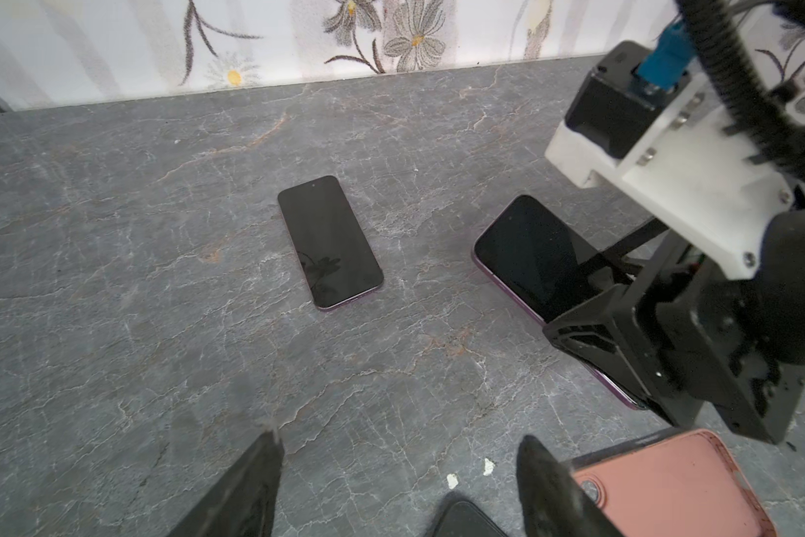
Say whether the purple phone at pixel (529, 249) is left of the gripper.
nope
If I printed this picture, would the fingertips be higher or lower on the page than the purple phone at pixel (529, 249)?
lower
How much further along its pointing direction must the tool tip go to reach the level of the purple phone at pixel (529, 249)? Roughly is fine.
about 15cm
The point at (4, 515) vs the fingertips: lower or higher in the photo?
lower
